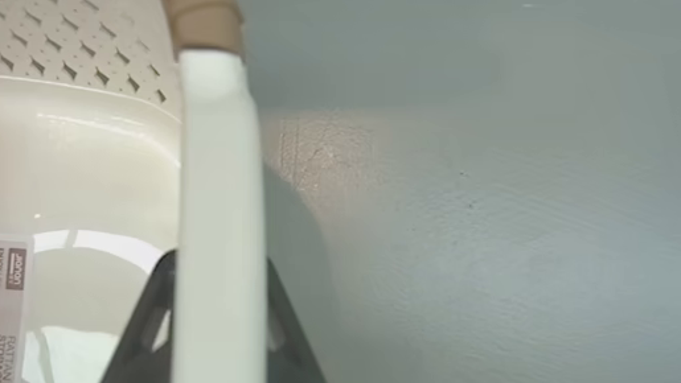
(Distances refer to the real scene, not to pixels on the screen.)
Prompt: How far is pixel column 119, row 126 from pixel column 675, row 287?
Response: Best guess: 18.2 cm.

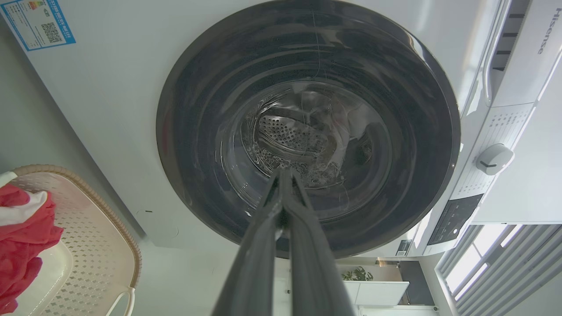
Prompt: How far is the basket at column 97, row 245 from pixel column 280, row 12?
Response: Best guess: 50.7 cm.

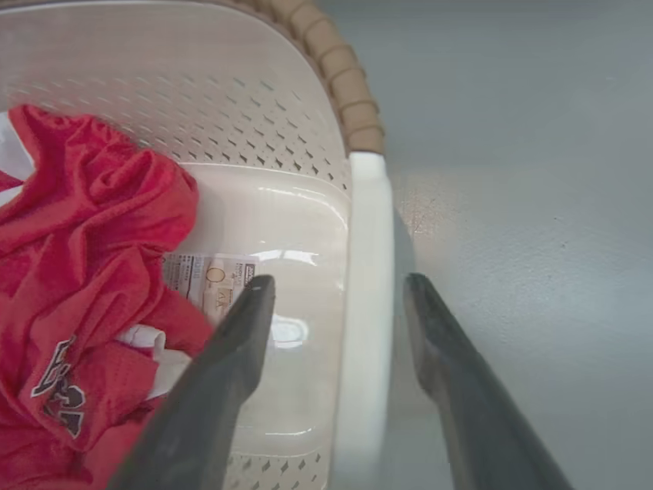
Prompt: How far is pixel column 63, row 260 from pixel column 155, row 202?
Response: Best guess: 4.7 cm.

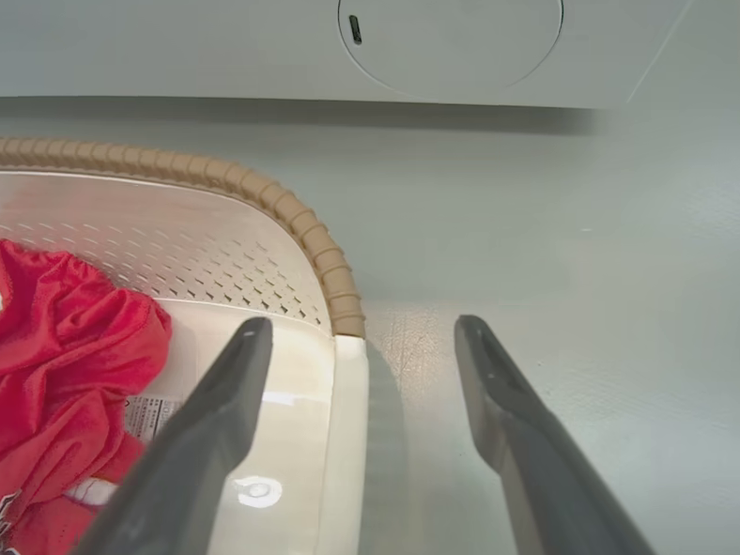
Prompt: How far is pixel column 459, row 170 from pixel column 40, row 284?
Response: Best guess: 21.3 cm.

